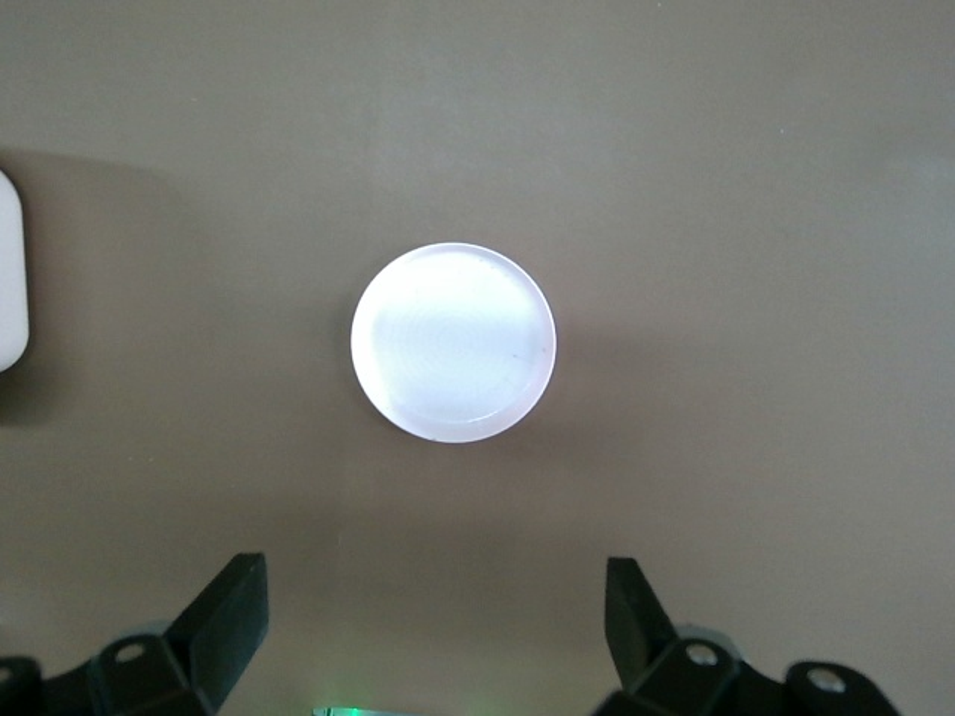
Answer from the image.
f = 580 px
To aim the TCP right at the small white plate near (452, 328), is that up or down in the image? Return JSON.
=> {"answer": "up"}
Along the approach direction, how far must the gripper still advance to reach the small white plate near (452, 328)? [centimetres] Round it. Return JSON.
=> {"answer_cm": 38}
